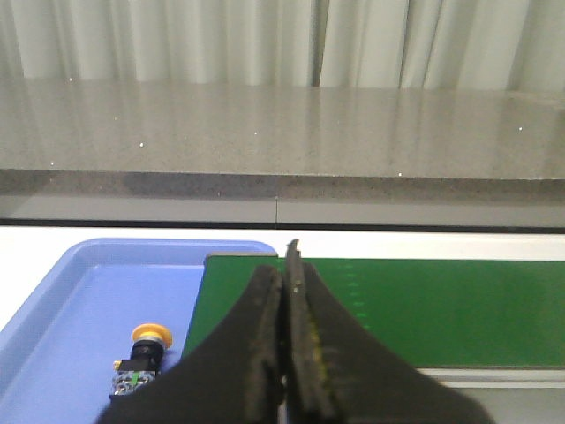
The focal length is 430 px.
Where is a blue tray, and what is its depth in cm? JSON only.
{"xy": [79, 291], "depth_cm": 51.8}
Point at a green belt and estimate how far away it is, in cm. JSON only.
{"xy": [423, 299], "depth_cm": 41.7}
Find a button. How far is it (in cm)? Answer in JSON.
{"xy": [141, 355], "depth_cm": 39.5}
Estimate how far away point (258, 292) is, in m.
0.094
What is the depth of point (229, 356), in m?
0.069
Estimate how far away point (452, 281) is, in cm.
44.3
